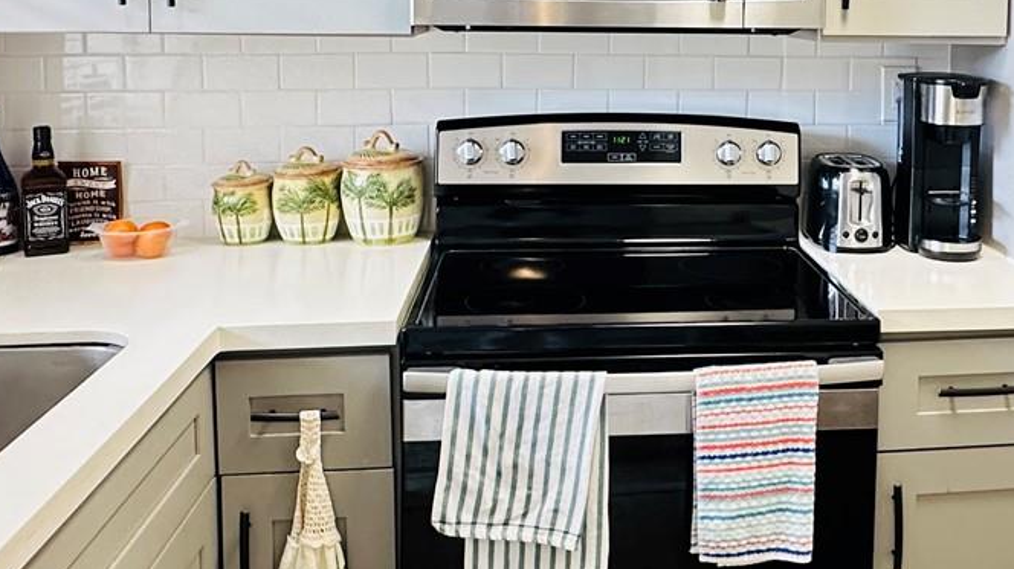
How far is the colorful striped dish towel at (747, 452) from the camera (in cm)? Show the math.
Edges: (756, 364), (753, 565)
Real size ≈ 32.4 cm
Size in the image = √((756 - 753)² + (565 - 364)²) = 201 px
Focal length ≈ 1210 px
Depth = focal length × real size / size in the image = 1210 × 32.4 / 201 = 195.0 cm
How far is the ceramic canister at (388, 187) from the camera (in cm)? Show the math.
Edges: (382, 129), (382, 245)
Real size ≈ 23.6 cm
Size in the image = 245 - 129 = 116 px
Depth = focal length × real size / size in the image = 1210 × 23.6 / 116 = 246.2 cm
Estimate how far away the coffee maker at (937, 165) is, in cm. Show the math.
Edges: (942, 73), (942, 259)
Real size ≈ 37.9 cm
Size in the image = 259 - 73 = 186 px
Depth = focal length × real size / size in the image = 1210 × 37.9 / 186 = 246.6 cm
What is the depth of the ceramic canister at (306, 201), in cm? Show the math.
Edges: (306, 145), (306, 245)
Real size ≈ 20.3 cm
Size in the image = 245 - 145 = 100 px
Depth = focal length × real size / size in the image = 1210 × 20.3 / 100 = 245.6 cm
